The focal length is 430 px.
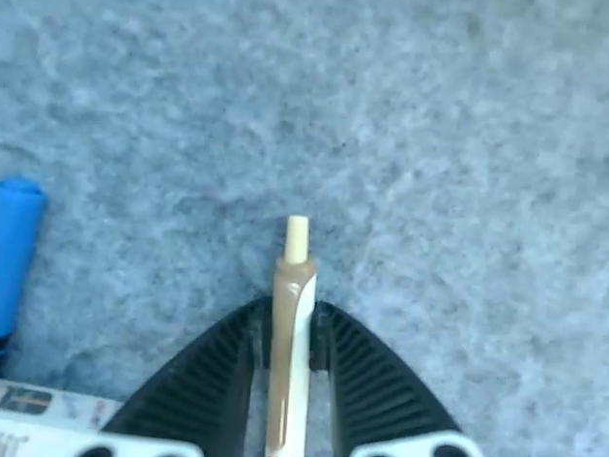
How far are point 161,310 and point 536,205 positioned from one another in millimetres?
114

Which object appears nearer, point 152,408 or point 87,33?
point 152,408

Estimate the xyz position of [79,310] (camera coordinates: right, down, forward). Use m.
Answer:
(-0.065, 0.024, 0.129)

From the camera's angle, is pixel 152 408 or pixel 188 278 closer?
pixel 152 408

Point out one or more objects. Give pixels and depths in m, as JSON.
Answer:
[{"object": "pen", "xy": [292, 277], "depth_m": 0.121}]

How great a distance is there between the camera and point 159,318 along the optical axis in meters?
0.130

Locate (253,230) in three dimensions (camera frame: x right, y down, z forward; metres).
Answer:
(-0.015, 0.001, 0.128)

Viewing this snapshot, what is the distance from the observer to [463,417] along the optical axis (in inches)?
5.25

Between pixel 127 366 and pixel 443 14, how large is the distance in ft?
0.446

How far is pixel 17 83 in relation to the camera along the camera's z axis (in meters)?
0.122

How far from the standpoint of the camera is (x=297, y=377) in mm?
120

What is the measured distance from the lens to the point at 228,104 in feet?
0.405

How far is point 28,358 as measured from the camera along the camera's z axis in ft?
0.425

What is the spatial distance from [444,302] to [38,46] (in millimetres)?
135

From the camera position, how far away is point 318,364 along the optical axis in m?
0.116

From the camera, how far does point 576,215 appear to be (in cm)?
12.7

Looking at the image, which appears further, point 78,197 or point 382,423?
point 78,197

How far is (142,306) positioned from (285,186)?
0.055 m
